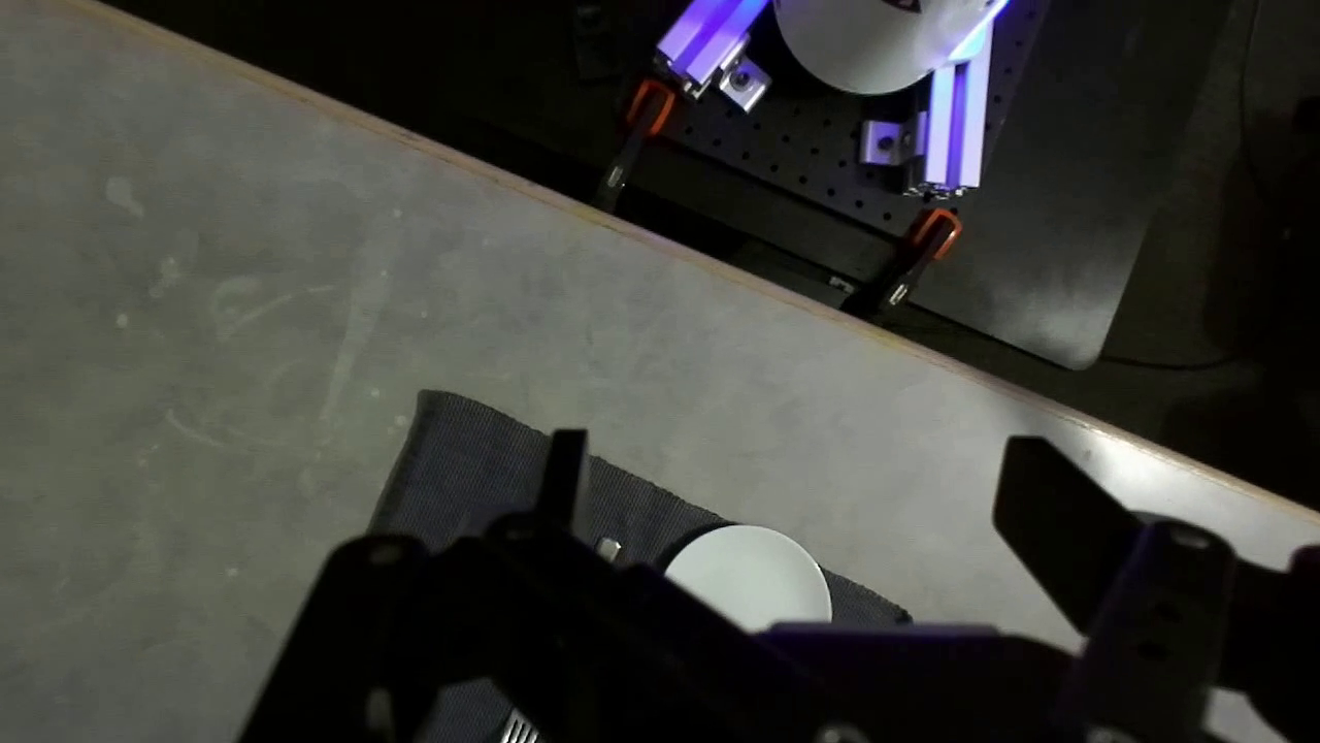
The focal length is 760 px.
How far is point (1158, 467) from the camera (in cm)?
63.6
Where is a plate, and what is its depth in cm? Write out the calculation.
Location: (745, 569)
Edges: (698, 537), (820, 621)
Size in the image = sqrt((820 - 698)^2 + (621 - 537)^2) = 148 px
Physical size: about 11.8 cm
Distance from the camera = focal length * physical size / size in the image = 760 * 11.8 / 148 = 60.6 cm
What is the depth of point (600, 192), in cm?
59.0
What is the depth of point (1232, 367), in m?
1.502
